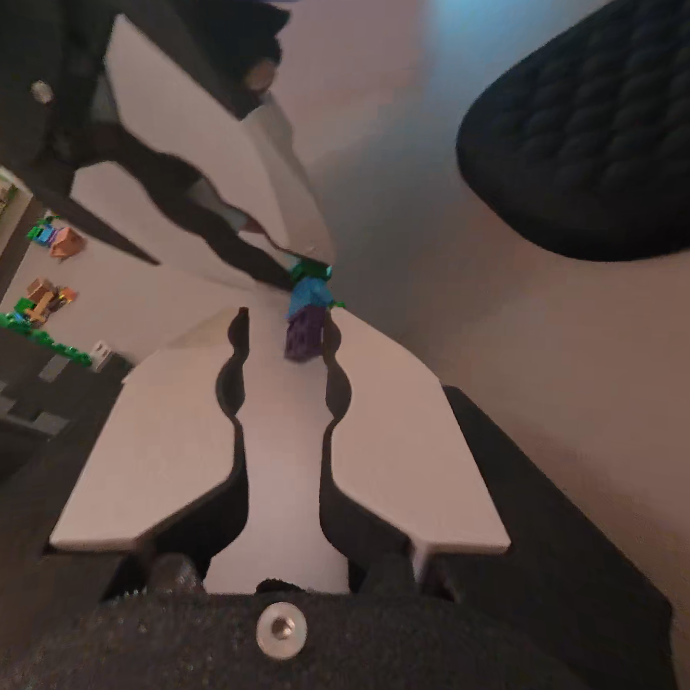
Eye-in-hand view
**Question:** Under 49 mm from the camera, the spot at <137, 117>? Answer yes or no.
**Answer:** no

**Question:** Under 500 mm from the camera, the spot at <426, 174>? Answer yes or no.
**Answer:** yes

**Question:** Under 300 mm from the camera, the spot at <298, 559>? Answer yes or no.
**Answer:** yes

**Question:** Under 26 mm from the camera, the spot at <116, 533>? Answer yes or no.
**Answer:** no

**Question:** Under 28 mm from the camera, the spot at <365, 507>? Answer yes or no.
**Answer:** no

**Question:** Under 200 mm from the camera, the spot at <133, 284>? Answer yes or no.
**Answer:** no

